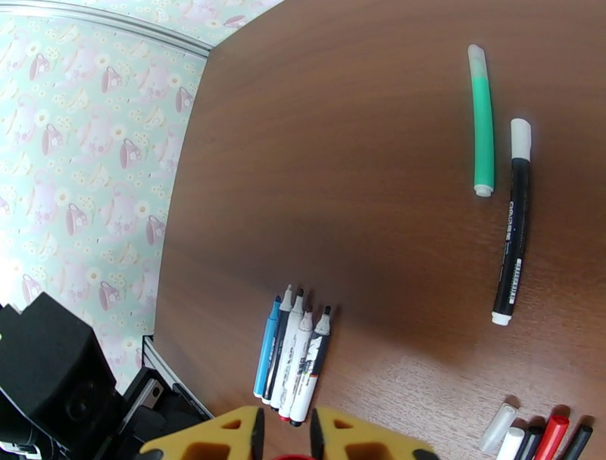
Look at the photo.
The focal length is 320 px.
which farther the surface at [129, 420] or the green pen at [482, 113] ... green pen at [482, 113]
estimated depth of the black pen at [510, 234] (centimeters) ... 17
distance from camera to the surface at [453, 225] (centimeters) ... 22
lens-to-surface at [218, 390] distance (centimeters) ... 43
